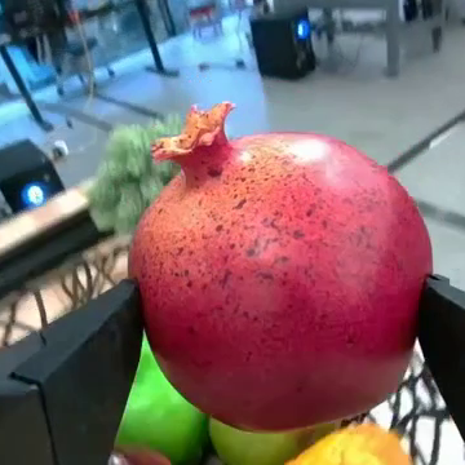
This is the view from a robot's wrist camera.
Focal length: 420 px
(1) From the camera, how far is the red speckled pomegranate at (280, 252) (metres)?
Solution: 0.09 m.
(2) I'm wondering whether the red speckled pomegranate at (280, 252) is less wide than 0.04 m. Yes or no?
Solution: No.
